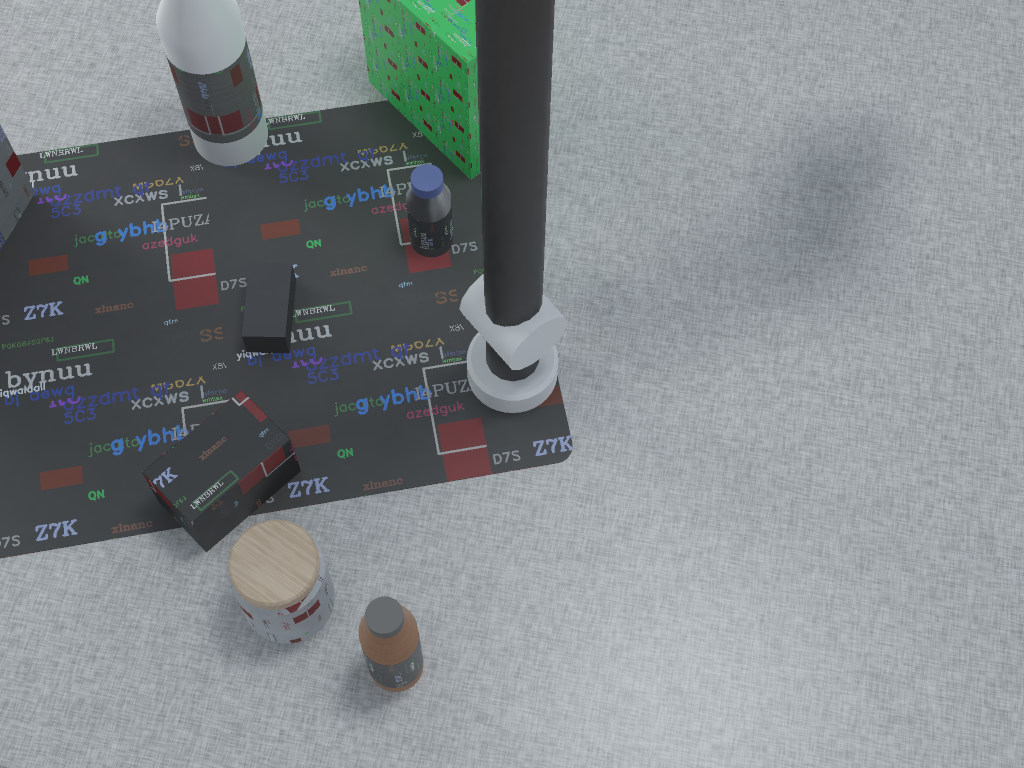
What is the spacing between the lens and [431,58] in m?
1.391

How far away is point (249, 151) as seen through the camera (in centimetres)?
150.2

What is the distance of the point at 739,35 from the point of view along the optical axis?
158.9 cm

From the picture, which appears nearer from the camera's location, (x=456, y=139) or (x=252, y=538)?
(x=252, y=538)

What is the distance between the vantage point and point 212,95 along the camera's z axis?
1.405 metres

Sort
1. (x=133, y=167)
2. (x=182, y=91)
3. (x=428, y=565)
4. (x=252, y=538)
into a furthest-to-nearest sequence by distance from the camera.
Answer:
(x=133, y=167) → (x=182, y=91) → (x=428, y=565) → (x=252, y=538)

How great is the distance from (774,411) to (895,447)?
0.116 meters

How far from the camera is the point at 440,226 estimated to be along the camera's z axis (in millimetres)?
1420

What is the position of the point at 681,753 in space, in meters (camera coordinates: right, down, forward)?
(0.143, 0.312, 1.260)

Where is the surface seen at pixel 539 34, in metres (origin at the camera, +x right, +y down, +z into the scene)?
(0.017, -0.218, 0.930)

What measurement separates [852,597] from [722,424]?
0.649ft

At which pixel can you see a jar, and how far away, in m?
(281, 581), 1.212 m

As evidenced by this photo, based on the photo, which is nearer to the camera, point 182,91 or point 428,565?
point 428,565

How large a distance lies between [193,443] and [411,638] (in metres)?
0.271

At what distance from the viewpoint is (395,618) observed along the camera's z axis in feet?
3.795

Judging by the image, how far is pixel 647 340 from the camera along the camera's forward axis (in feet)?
4.691

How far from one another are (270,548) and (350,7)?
659 mm

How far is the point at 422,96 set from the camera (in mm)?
1467
